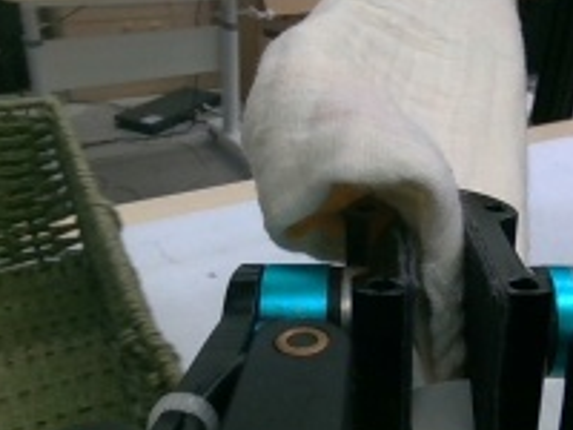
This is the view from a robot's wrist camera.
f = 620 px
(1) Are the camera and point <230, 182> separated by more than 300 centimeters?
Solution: No
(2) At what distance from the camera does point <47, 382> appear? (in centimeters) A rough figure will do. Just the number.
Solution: 35
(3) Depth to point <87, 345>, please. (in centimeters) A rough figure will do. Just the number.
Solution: 38
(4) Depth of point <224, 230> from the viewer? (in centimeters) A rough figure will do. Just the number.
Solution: 50
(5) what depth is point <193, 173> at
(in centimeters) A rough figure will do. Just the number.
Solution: 210
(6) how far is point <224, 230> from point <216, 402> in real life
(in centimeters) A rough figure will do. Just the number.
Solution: 43
